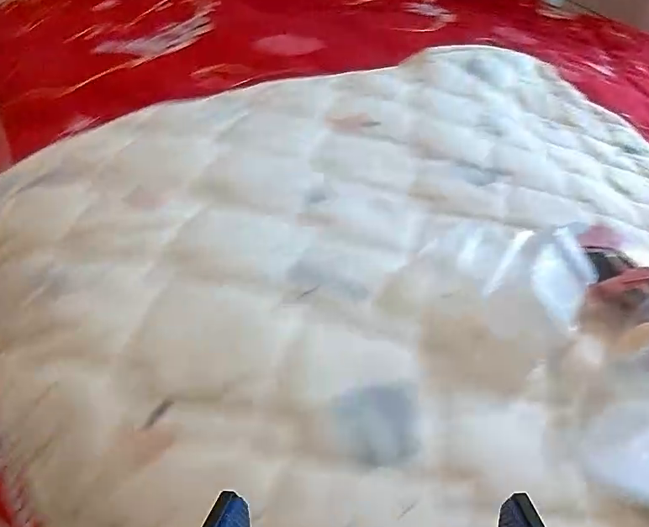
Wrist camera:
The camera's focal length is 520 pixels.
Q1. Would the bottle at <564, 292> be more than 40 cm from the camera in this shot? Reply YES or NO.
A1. NO

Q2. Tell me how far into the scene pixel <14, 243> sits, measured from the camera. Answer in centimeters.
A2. 32.5 cm

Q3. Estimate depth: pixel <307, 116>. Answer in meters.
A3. 0.460 m

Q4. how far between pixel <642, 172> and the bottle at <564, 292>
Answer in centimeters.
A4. 36.9 cm

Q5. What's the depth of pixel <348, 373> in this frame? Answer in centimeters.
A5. 23.7 cm

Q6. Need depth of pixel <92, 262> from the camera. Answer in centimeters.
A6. 29.0 cm

